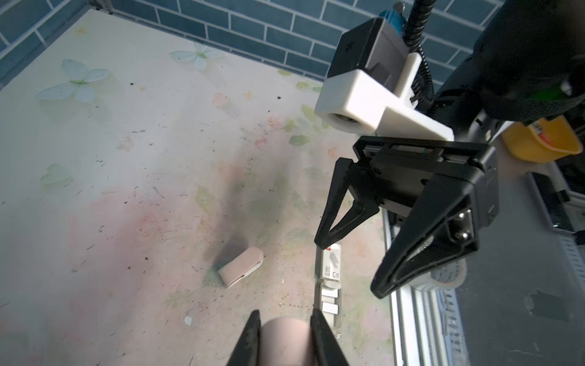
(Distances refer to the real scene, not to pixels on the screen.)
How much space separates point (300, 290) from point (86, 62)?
56.4 cm

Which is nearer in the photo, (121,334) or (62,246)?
(121,334)

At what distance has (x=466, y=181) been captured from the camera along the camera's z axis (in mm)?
116

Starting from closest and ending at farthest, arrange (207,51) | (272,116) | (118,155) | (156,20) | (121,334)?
(121,334) → (118,155) → (272,116) → (207,51) → (156,20)

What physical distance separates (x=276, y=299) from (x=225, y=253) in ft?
0.326

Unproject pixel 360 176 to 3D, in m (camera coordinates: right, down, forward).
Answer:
(0.071, -0.019, 0.192)

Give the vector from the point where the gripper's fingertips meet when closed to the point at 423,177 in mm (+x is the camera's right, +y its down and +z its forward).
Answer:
(94, -64, 44)

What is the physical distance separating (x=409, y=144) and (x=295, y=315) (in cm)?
25.8

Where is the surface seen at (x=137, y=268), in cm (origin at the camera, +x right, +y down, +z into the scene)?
(-20.2, 8.9, 28.2)

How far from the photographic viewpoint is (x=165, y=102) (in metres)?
0.400

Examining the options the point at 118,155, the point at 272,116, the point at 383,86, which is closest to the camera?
the point at 383,86

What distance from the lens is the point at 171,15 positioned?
0.513 meters

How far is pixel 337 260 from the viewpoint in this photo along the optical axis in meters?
0.330

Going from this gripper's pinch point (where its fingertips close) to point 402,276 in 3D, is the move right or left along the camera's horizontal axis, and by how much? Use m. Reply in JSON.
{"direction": "right", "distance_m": 0.077}

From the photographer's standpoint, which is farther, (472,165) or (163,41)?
(163,41)

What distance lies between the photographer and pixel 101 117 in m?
0.359

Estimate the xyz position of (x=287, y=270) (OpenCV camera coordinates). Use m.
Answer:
(0.004, 0.105, 0.323)

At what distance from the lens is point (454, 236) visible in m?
0.133

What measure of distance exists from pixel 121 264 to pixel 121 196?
97 millimetres

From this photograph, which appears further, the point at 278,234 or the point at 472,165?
the point at 278,234

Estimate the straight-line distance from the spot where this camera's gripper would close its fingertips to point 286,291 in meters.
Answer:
0.231

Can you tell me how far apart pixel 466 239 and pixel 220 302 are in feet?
0.921

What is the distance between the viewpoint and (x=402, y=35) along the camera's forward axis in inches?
4.98

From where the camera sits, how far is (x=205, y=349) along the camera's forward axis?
26.3 cm

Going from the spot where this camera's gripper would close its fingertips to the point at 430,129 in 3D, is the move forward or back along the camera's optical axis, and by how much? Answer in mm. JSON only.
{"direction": "forward", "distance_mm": 38}

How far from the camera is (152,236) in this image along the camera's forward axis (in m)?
0.301

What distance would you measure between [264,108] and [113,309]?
40.8cm
